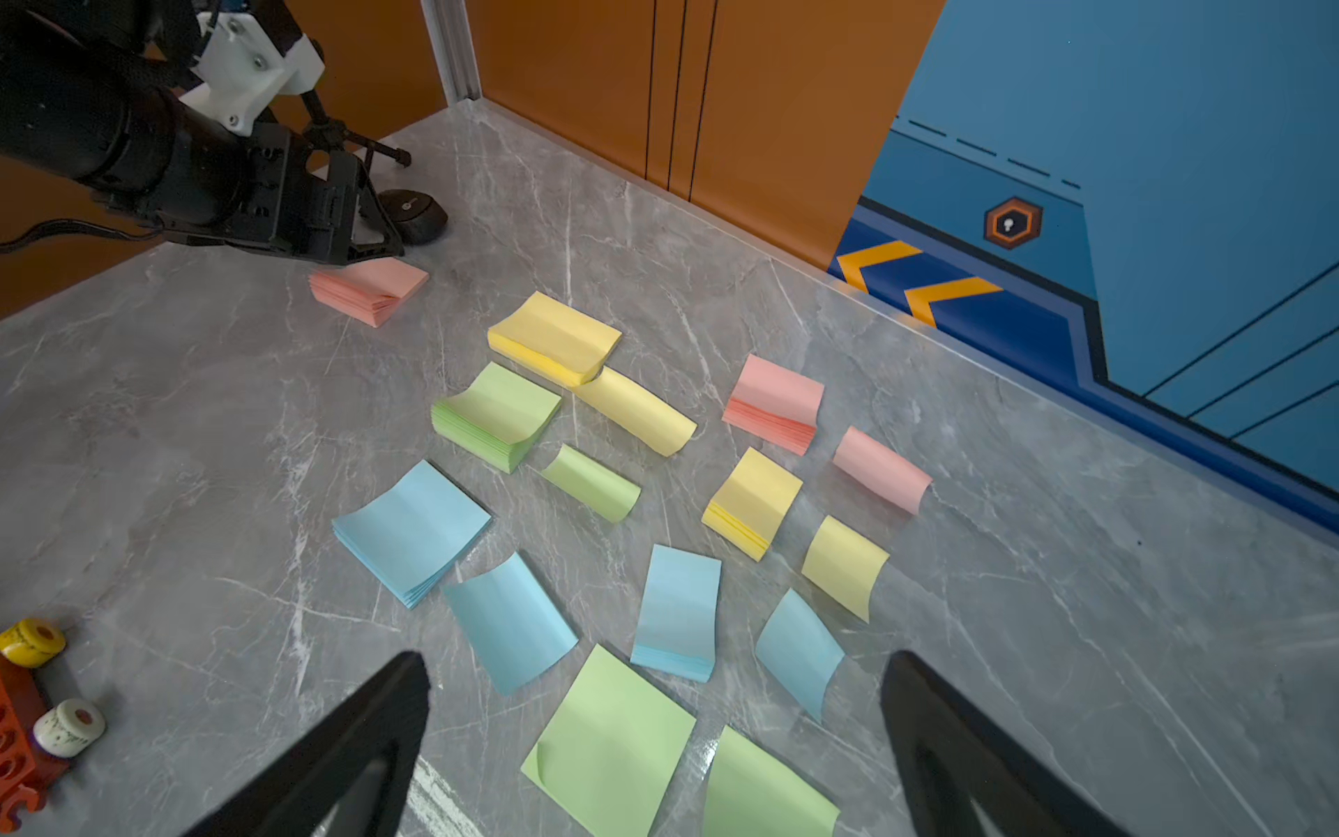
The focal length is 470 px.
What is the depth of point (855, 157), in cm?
47.6
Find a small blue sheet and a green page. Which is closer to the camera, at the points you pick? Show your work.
Small blue sheet: pixel (676, 623), depth ~ 31.6 cm
Green page: pixel (602, 759), depth ~ 27.6 cm
Comparison: 27.6 < 31.6
Closer to the camera: green page
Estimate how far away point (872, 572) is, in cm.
35.9
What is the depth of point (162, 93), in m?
0.230
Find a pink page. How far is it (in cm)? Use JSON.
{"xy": [867, 460], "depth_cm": 40.2}
